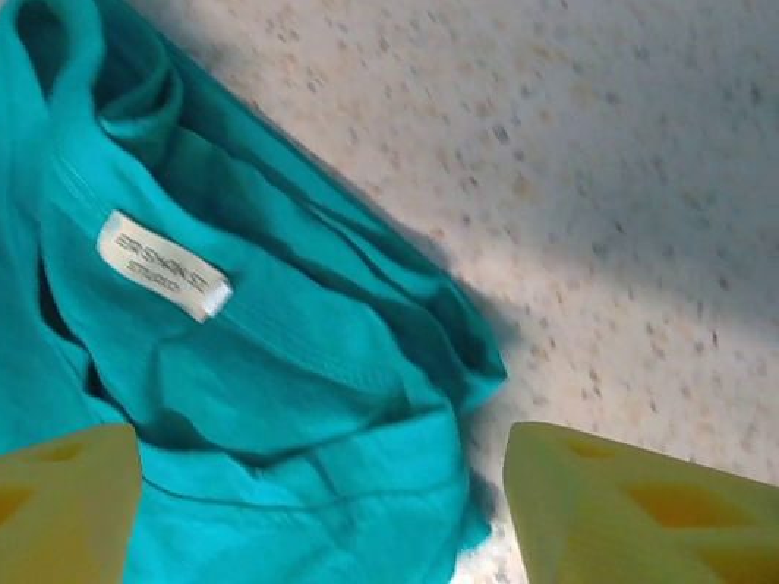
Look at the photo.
Reading the photo right to left like a line of Arabic text, do you come to the pale tag located at column 145, row 258 after or before the photo's centre?
after
If the robot turned its wrist camera as little as possible so that the pale tag located at column 145, row 258 ended up dead centre, would it turn right or left?
left
